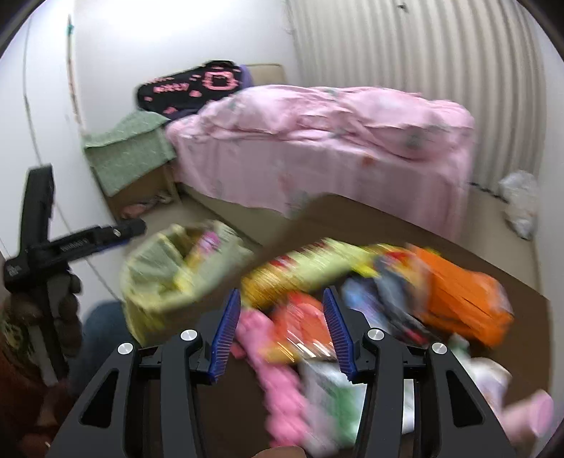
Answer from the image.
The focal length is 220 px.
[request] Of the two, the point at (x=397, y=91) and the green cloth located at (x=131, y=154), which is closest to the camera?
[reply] the point at (x=397, y=91)
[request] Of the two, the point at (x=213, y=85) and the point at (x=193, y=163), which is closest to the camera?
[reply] the point at (x=193, y=163)
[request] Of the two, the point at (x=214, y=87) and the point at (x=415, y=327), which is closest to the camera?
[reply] the point at (x=415, y=327)
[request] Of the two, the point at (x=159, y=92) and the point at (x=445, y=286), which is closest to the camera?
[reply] the point at (x=445, y=286)
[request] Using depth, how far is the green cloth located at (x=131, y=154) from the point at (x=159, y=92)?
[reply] 0.62 metres
